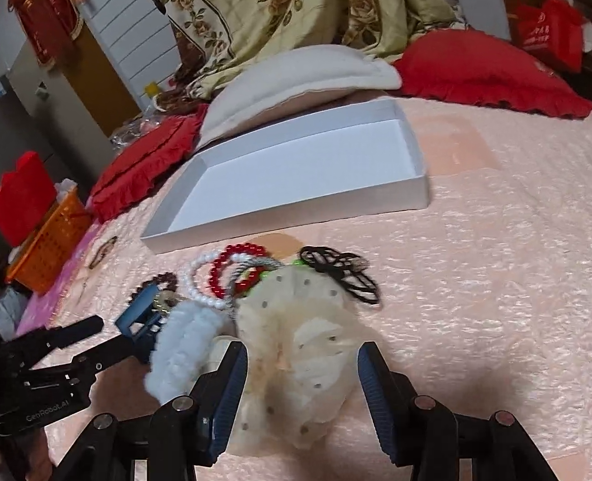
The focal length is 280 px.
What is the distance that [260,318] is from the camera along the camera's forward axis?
0.552 feet

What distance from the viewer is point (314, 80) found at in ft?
1.393

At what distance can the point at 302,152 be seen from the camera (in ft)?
1.216

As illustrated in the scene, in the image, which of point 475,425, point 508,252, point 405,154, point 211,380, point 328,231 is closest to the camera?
point 475,425

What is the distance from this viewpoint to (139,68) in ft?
3.414

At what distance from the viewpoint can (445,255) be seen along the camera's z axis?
7.30 inches

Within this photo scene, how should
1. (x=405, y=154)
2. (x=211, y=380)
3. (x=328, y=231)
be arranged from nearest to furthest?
1. (x=211, y=380)
2. (x=328, y=231)
3. (x=405, y=154)

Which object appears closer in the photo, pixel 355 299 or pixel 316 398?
pixel 316 398

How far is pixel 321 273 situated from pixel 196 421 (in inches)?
5.14

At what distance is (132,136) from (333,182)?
3.327 ft

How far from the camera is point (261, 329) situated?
162 millimetres

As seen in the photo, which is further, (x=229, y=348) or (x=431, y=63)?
(x=431, y=63)

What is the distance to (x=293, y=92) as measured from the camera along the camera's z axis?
0.435m

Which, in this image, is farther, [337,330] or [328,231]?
[328,231]

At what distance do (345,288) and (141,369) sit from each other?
0.663 ft

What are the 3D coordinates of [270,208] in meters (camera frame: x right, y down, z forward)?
(-0.023, -0.030, 0.254)

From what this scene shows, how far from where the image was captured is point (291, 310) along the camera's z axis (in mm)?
164

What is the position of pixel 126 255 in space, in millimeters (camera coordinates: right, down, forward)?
(-264, 15, 382)

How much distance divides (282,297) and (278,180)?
0.201 meters

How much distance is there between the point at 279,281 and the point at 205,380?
0.103 metres

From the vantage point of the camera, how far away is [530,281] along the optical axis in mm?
142

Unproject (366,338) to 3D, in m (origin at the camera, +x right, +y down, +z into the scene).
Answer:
(0.041, 0.056, 0.152)

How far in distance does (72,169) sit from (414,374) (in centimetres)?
215.3
